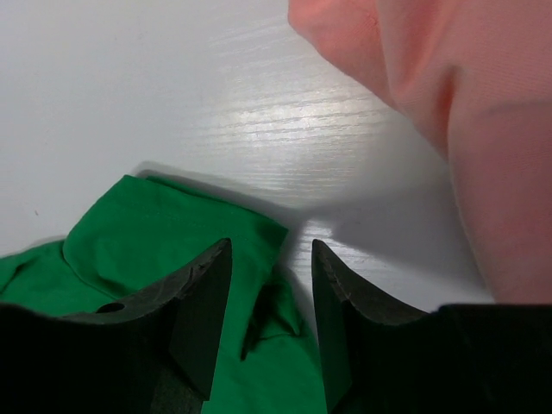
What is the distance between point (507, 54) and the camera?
0.237 feet

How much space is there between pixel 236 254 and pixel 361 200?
0.219ft

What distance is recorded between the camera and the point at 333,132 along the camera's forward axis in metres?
0.142

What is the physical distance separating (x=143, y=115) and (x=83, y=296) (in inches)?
6.37

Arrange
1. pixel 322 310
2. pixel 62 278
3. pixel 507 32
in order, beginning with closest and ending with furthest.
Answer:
pixel 507 32 < pixel 322 310 < pixel 62 278

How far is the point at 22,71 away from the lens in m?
0.223

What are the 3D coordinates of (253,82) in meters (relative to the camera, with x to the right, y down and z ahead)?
(-0.013, -0.055, 0.152)

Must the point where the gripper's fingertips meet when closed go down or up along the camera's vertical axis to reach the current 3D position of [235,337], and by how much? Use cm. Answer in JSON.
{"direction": "down", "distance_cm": 4.9}

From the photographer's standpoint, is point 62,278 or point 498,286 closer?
point 498,286

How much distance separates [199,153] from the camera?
6.99 inches

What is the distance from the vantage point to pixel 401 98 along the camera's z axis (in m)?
0.093

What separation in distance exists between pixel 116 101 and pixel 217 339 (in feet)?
0.486

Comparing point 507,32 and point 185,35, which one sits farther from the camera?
point 185,35

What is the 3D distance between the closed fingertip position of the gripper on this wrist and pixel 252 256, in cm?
1.8

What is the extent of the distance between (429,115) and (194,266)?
83 millimetres

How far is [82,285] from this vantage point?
25.3 cm

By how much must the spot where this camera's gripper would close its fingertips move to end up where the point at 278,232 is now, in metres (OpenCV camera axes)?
(0.003, -0.006, 0.009)

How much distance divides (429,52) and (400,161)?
0.056 metres

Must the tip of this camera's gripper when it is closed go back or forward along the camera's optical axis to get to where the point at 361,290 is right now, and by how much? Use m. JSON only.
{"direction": "back", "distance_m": 0.060}

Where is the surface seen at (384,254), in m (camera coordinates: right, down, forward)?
(0.045, 0.022, 0.149)

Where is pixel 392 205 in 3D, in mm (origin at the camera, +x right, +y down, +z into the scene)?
(45, 0, 141)

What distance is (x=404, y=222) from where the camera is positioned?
0.141m

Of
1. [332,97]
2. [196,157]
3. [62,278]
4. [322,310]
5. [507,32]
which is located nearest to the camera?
[507,32]

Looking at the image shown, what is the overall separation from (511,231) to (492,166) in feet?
0.085

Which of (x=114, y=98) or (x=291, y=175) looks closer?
(x=291, y=175)

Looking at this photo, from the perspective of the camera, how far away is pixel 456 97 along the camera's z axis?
81mm

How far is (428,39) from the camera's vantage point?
83mm
